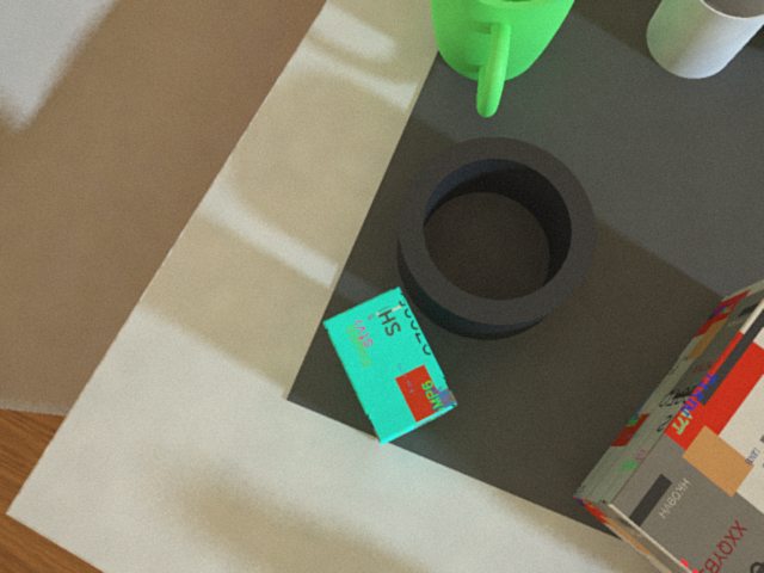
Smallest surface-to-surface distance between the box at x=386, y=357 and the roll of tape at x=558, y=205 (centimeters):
1.7 centimetres
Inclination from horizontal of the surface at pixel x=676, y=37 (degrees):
89°
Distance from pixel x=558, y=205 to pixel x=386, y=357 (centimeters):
14.2 centimetres
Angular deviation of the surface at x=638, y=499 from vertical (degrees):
90°
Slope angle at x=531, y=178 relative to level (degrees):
90°
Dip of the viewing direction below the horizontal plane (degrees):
76°
